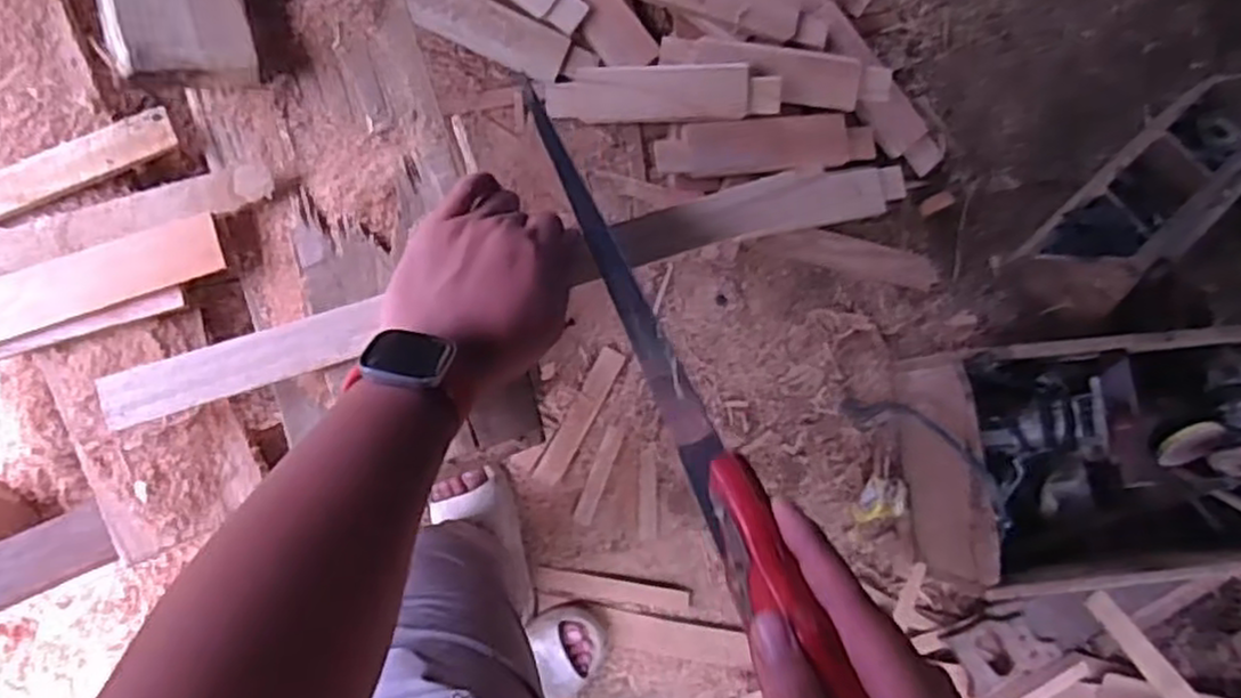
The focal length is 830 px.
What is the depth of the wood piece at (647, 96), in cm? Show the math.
Opposite edges: (543, 97), (779, 90)
Physical span ≈ 36.5 cm
Span in the image = √((779 - 543)² + (97 - 90)²) = 236 px
Distance from the camera = focal length × physical span / span in the image = 830 × 36.5 / 236 = 128.4 cm
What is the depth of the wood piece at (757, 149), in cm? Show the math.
Opposite edges: (652, 154), (850, 138)
Physical span ≈ 31.2 cm
Span in the image = √((850 - 652)² + (154 - 138)²) = 199 px
Distance from the camera = focal length × physical span / span in the image = 830 × 31.2 / 199 = 130.1 cm
